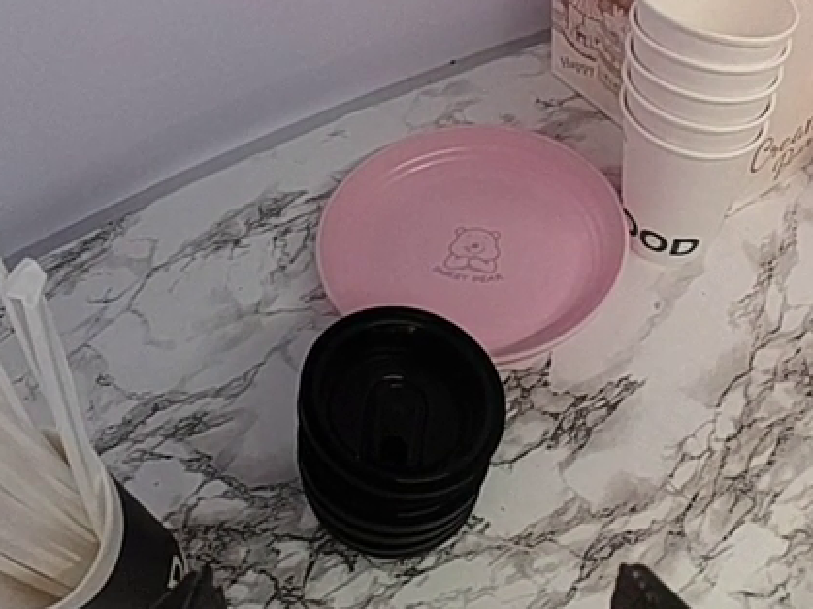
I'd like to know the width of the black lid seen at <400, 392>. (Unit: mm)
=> 90 mm.
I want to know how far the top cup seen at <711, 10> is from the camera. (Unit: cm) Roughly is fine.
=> 32 cm.
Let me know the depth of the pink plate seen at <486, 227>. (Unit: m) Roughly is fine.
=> 0.44 m.
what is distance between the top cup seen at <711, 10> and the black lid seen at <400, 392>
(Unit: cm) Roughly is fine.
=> 26 cm.
